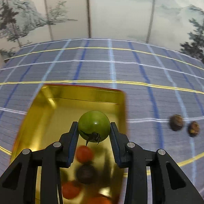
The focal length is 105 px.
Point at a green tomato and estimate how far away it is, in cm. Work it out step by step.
Pixel: (94, 126)
Endpoints: (77, 126), (110, 126)
Span in the image = 110 - 77 = 33 px
True span ≈ 3.4 cm
Depth = focal length × true span / span in the image = 105 × 3.4 / 33 = 10.8 cm
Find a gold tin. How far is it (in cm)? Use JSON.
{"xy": [52, 118], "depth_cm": 21.2}
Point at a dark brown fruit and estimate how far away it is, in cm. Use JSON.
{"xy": [86, 174], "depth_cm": 12.6}
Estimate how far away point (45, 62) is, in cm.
36.1
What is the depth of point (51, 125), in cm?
20.2
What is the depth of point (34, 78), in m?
0.302
